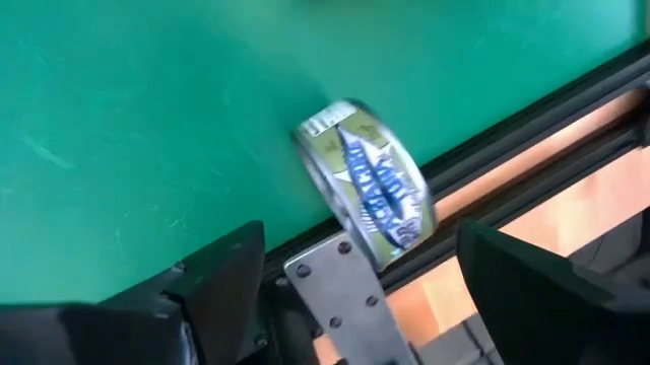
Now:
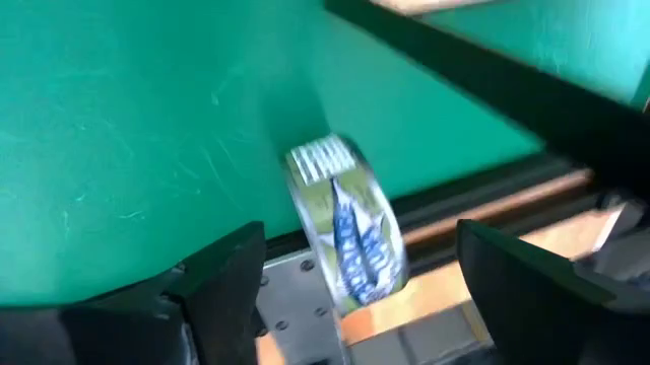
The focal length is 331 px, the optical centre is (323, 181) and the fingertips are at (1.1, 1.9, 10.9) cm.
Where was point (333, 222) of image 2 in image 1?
[345, 160]
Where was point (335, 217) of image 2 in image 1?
[346, 155]
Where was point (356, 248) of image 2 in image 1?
[373, 180]
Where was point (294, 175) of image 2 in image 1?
[303, 143]
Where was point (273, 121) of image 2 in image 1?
[281, 109]
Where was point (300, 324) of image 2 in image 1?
[354, 319]
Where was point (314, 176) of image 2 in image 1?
[321, 130]
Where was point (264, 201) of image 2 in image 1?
[292, 192]
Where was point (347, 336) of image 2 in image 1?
[410, 331]
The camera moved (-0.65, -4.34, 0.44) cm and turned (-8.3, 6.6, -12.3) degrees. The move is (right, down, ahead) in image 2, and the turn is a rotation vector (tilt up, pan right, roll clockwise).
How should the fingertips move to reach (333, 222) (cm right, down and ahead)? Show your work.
Same point in image 1: (345, 160)
Lens distortion: small
Corrected for the turn = (345, 160) rotated by (8.3, -6.6, 12.3) degrees = (316, 113)
Shift in y = 113 - 222 = -109 px
Pixels from centre = 113 - 181 = -68 px
Depth = (focal length · move down - pixels from centre · move ahead) / shift = (331 · (-4.34) - (-68) · 0.44) / (-109) = (-1436.54 - (-29.92)) / (-109) = -1406.62 / (-109) = 12.9 cm
Right of the camera = (x - centre x) · depth / focal length = (333 - 323) · 12.9 / 331 = 0.4 cm
Down from the camera = (y - centre y) · depth / focal length = (222 - 181) · 12.9 / 331 = 1.6 cm
Offset = (right, down, depth) - fingertips = (0.4, 1.6, 12.9) - (1.1, 1.9, 10.9) = (-0.7, -0.3, 2.0) cm
Between the fingers? no
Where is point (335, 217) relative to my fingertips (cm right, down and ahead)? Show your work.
Same point in image 1: (346, 155)
Lens distortion: small
Corrected for the turn = (346, 155) rotated by (8.3, -6.6, 12.3) degrees = (318, 108)
Shift in y = 108 - 217 = -109 px
Pixels from centre = 108 - 181 = -73 px
Depth = (focal length · move down - pixels from centre · move ahead) / shift = (331 · (-4.34) - (-73) · 0.44) / (-109) = (-1436.54 - (-32.12)) / (-109) = -1404.42 / (-109) = 12.9 cm
Right of the camera = (x - centre x) · depth / focal length = (335 - 323) · 12.9 / 331 = 0.5 cm
Down from the camera = (y - centre y) · depth / focal length = (217 - 181) · 12.9 / 331 = 1.4 cm
Offset = (right, down, depth) - fingertips = (0.5, 1.4, 12.9) - (1.1, 1.9, 10.9) = (-0.6, -0.5, 2.0) cm
Between the fingers? no
